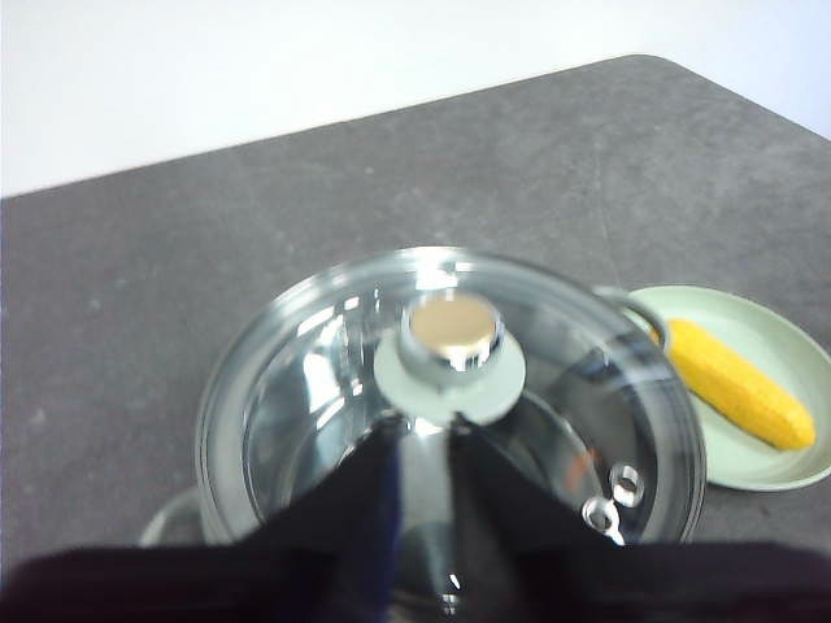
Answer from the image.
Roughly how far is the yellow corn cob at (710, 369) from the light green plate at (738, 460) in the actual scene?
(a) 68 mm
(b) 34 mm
(a)
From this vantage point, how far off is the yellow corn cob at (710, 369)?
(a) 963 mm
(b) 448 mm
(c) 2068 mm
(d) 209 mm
(b)
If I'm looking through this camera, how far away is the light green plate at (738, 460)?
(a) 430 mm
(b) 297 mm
(a)
